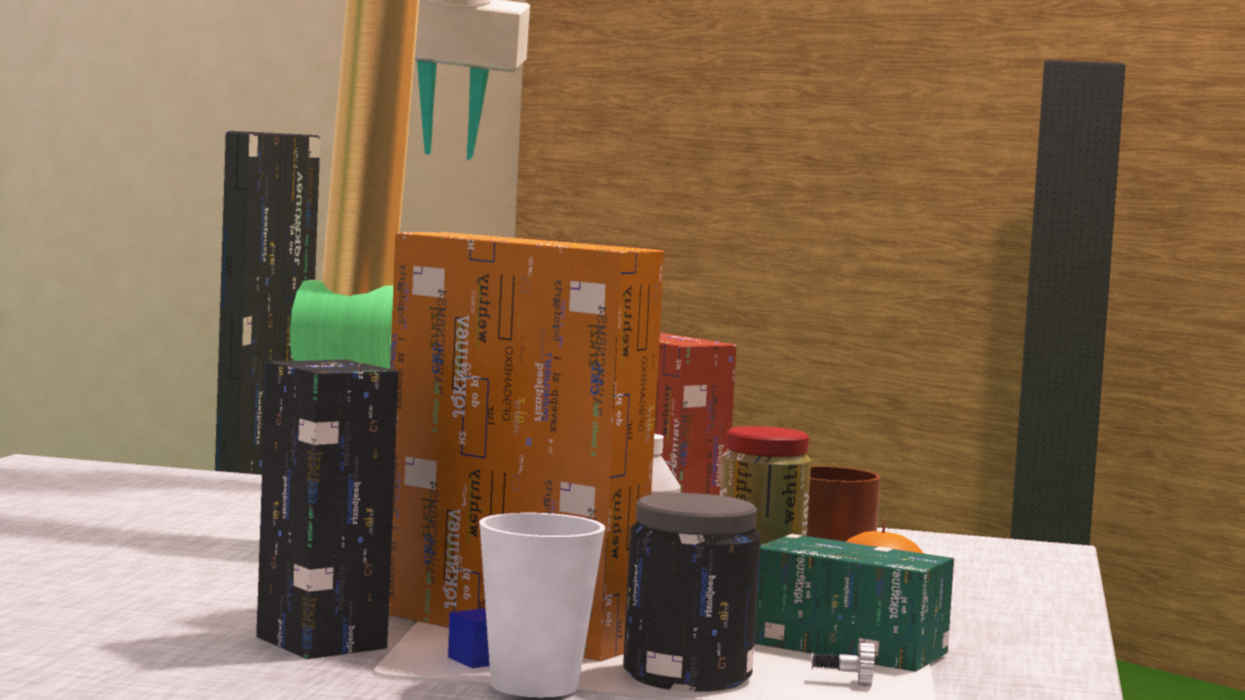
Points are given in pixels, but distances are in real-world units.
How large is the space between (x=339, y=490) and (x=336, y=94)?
12.676 ft

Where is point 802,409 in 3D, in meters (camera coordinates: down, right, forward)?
(0.143, 0.432, 4.874)

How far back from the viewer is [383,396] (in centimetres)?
141.7

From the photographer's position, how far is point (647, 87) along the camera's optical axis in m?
5.223

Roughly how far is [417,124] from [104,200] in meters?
0.935

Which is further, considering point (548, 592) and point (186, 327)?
point (186, 327)

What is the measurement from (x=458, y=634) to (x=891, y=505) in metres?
3.368

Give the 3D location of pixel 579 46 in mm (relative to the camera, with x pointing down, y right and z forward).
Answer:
(-807, -115, 5405)

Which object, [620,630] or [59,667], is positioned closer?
[59,667]

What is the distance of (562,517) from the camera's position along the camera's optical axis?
4.528 ft

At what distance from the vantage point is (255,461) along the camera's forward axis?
11.049ft

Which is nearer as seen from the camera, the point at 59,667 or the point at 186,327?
the point at 59,667

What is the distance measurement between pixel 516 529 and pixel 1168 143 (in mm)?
3052

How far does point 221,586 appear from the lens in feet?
5.285

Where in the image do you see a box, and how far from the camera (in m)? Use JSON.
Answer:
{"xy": [518, 407], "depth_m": 1.454}

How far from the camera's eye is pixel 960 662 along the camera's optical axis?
1.488 metres

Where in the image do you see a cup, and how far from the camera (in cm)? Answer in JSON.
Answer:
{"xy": [538, 599], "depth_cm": 131.2}

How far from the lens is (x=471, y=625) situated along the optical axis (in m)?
1.390

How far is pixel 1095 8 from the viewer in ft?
13.952
